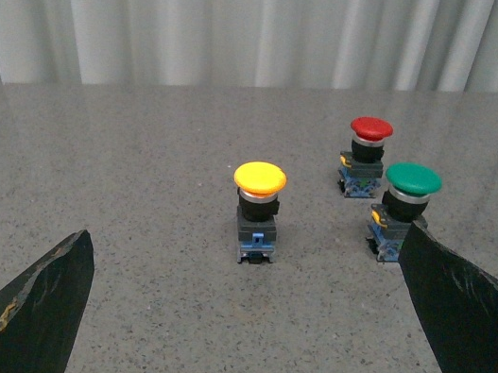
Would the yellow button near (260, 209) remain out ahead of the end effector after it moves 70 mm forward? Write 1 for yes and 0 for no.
1
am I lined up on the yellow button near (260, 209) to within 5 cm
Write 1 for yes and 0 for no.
0
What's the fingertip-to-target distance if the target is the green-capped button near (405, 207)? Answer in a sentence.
From the end effector fingertips to the green-capped button near (405, 207) it is 22.2 cm.
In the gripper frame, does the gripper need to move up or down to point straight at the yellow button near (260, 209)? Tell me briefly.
The gripper should go down.
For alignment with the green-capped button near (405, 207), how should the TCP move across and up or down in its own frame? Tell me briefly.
Go 13.7 cm to the right and 10.1 cm down.
